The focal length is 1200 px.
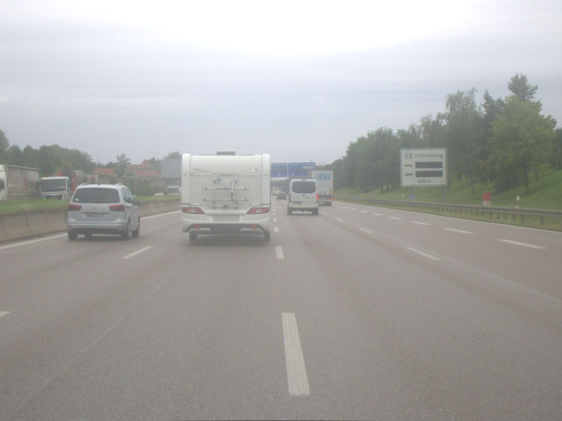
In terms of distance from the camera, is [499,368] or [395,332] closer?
[499,368]

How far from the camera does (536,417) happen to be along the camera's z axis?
8192 mm

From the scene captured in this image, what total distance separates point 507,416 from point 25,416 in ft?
10.6

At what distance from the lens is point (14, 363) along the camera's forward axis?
34.3 feet

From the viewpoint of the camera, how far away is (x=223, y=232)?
34882 mm

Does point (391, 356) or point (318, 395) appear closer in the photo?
point (318, 395)

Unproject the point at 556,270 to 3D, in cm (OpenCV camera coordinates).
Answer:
(536, 116, 2344)

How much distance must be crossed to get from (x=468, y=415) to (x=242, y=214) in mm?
23679

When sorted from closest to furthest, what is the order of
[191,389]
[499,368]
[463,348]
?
[191,389] → [499,368] → [463,348]

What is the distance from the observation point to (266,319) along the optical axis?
1413 cm

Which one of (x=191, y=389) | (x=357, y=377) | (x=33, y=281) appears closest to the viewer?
(x=191, y=389)

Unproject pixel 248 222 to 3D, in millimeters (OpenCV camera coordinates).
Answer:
(-852, 319, 31776)

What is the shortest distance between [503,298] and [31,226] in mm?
22890

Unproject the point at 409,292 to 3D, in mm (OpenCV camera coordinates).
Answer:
(1908, 1216, 17903)

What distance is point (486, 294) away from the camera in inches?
707

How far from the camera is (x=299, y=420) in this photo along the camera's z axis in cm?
795

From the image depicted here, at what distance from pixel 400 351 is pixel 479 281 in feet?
30.4

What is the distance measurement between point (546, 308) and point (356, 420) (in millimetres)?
8215

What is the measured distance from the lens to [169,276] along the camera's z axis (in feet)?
68.3

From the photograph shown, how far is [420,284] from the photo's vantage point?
19511 millimetres

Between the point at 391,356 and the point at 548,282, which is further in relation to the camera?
the point at 548,282

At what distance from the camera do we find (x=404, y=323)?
1384cm

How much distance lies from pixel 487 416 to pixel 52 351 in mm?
4742
